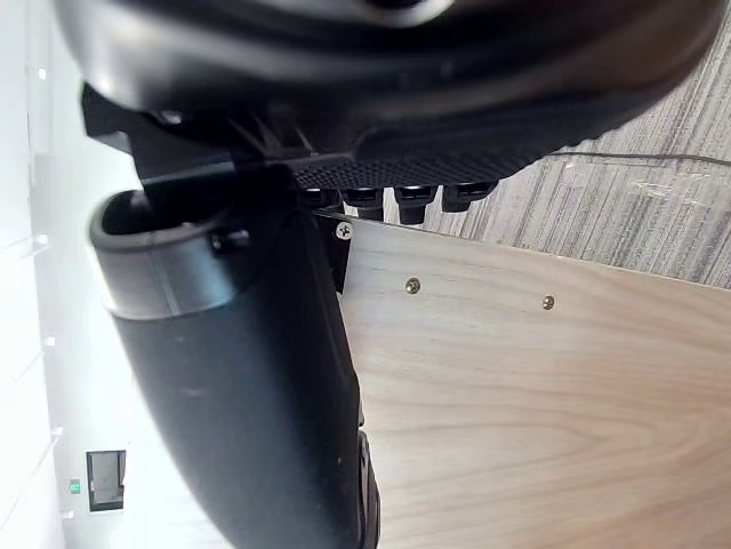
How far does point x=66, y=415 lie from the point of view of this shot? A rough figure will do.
18 centimeters
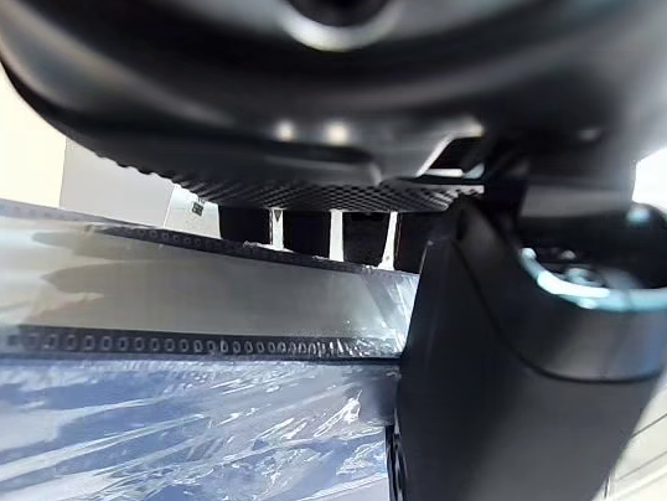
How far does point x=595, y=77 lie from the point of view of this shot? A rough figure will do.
4 centimeters
